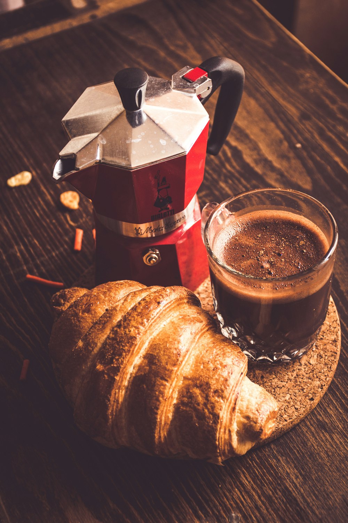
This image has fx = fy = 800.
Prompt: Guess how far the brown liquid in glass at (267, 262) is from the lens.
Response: Its depth is about 468 mm.

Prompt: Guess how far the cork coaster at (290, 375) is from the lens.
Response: Its depth is about 497 mm.

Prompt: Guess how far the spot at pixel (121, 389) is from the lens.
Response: Its depth is about 440 mm.

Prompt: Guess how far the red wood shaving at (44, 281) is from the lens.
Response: Its depth is about 565 mm.

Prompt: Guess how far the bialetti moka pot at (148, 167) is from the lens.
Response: Its depth is about 461 mm.

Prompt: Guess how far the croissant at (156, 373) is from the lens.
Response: Its depth is about 436 mm.

